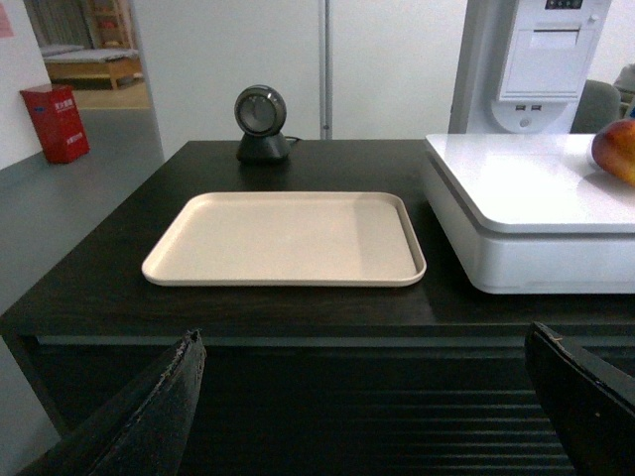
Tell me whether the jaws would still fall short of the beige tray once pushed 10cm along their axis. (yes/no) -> Yes.
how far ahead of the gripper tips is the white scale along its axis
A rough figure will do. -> 22cm along the approach axis.
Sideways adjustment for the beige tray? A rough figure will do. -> It's 10cm left.
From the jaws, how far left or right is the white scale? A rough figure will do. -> Should be 16cm right.
